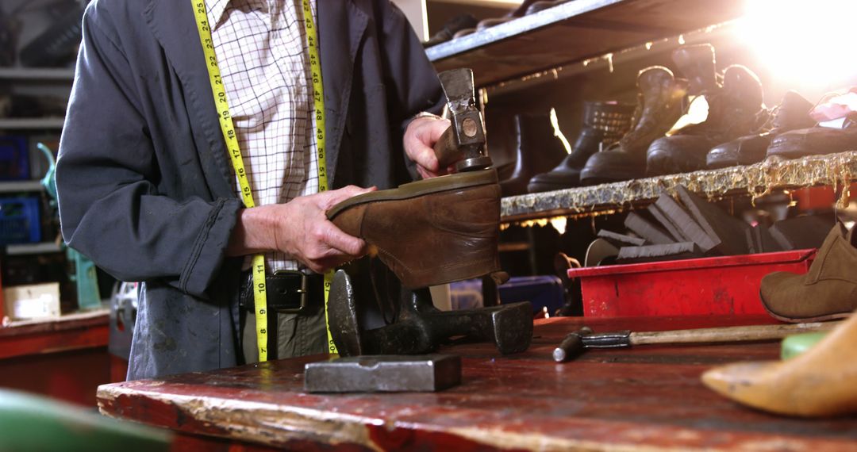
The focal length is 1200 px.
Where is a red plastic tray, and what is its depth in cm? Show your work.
Position in the image: (685, 285)
Endpoints: (584, 295), (808, 270)
Size in pixels = sqrt((808 - 584)^2 + (295 - 270)^2) = 225 px
Actual size: about 34.3 cm
Depth = focal length * actual size / size in pixels = 1200 * 34.3 / 225 = 182.9 cm
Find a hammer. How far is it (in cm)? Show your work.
Position in the image: (679, 337)
Endpoints: (554, 350), (839, 322)
Size in pixels = sqrt((839 - 554)^2 + (350 - 322)^2) = 286 px
Actual size: about 32.2 cm
Depth = focal length * actual size / size in pixels = 1200 * 32.2 / 286 = 135.1 cm
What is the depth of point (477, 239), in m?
1.403
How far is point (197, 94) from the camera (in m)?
1.719
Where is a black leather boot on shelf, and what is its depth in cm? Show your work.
Position in the image: (716, 128)
Endpoints: (649, 174), (760, 83)
Size in pixels = sqrt((760 - 649)^2 + (174 - 83)^2) = 144 px
Actual size: about 26.6 cm
Depth = focal length * actual size / size in pixels = 1200 * 26.6 / 144 = 221.7 cm
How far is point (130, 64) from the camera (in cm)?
171.8
